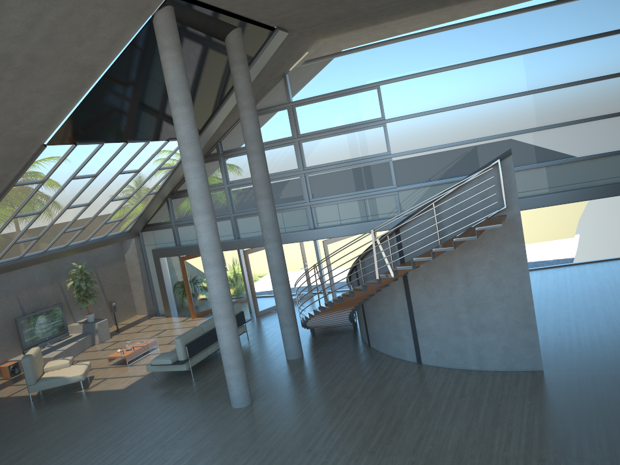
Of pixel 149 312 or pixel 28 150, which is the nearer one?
pixel 28 150

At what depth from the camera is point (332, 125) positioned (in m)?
15.3

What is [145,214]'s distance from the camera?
17954 millimetres

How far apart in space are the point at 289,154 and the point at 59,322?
26.9 ft

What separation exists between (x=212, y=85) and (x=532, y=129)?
770 cm

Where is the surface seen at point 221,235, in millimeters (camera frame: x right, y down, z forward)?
(-2648, 98, 17408)

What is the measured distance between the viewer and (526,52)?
1374 centimetres

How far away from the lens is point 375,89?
14799 mm

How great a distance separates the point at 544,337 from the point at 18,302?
13477 mm

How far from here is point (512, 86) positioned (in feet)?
45.8

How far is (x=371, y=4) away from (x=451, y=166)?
14.8 feet

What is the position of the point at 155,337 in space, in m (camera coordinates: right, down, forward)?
(-4.04, 2.75, 15.15)

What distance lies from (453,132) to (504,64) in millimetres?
1983

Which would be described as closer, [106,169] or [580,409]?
[580,409]

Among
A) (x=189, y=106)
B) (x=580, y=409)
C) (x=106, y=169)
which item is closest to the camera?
(x=580, y=409)

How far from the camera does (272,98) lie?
15.8 meters

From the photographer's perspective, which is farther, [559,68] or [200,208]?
[559,68]

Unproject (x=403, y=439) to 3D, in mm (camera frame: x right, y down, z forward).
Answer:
(1299, 2861, 8008)

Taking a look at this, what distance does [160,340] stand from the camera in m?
16.0

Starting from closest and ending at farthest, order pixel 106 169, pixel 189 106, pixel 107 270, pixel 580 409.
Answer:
pixel 580 409 < pixel 189 106 < pixel 106 169 < pixel 107 270

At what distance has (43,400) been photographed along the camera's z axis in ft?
41.6

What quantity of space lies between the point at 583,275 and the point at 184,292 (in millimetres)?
12222

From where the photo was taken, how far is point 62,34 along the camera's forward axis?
857cm
